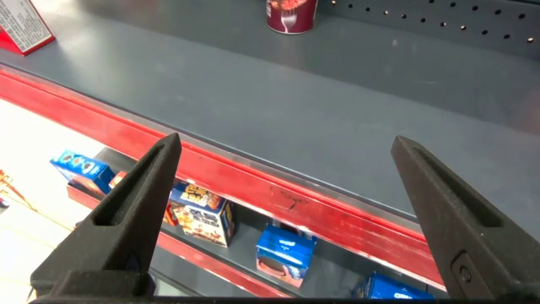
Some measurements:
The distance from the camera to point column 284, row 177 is 252 mm.
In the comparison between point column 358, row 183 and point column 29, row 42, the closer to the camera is point column 358, row 183.
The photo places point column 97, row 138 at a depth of 307 mm.
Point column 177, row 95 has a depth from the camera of 306 mm.
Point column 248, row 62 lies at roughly 353 mm from the camera.
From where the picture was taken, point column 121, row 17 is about 407 mm away.
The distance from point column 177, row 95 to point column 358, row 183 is 210 mm.
